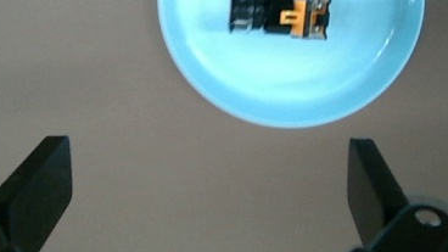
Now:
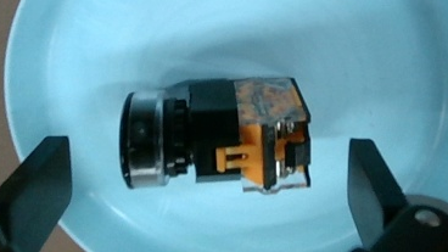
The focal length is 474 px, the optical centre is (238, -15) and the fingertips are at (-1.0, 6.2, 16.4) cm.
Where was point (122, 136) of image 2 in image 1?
[232, 1]
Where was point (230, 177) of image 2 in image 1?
[284, 30]
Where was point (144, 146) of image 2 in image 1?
[244, 7]
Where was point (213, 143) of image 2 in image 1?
[280, 8]
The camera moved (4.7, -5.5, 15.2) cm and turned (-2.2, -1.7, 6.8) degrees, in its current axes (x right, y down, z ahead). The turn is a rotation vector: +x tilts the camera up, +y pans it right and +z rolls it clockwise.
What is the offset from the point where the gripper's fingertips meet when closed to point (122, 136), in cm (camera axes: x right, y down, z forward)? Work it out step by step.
In image 1: (232, 1)
Lens distortion: small
With the camera's turn undone = (232, 1) rotated by (2.2, 1.7, -6.8) degrees = (247, -17)
Shift in y = -17 - 136 = -153 px
Pixels from centre = -17 - (-15) = -2 px
Depth = (focal length * move down - pixels from centre * move ahead) / shift = (474 * (-5.5) - (-2) * 15.2) / (-153) = (-2607 - (-30.4)) / (-153) = -2576.6 / (-153) = 16.8 cm
Right of the camera = (x - centre x) * depth / focal length = (122 - 238) * 16.8 / 474 = -4.1 cm
Down from the camera = (y - centre y) * depth / focal length = (136 - (-15)) * 16.8 / 474 = 5.4 cm
From the fingertips = (right, down, depth) - fingertips = (-4.1, 5.4, 16.8) - (-1.0, 6.2, 16.4) = (-3.1, -0.8, 0.4) cm
Would closing now pinch that exact spot? maybe
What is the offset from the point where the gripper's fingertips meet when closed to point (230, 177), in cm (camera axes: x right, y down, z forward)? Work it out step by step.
In image 1: (284, 30)
Lens distortion: small
With the camera's turn undone = (284, 30) rotated by (2.2, 1.7, -6.8) degrees = (302, 5)
Shift in y = 5 - 177 = -172 px
Pixels from centre = 5 - (-15) = 20 px
Depth = (focal length * move down - pixels from centre * move ahead) / shift = (474 * (-5.5) - 20 * 15.2) / (-172) = (-2607 - 304) / (-172) = -2911 / (-172) = 16.9 cm
Right of the camera = (x - centre x) * depth / focal length = (230 - 238) * 16.9 / 474 = -0.3 cm
Down from the camera = (y - centre y) * depth / focal length = (177 - (-15)) * 16.9 / 474 = 6.8 cm
From the fingertips = (right, down, depth) - fingertips = (-0.3, 6.8, 16.9) - (-1.0, 6.2, 16.4) = (0.7, 0.6, 0.5) cm
Would closing now pinch that exact spot? yes
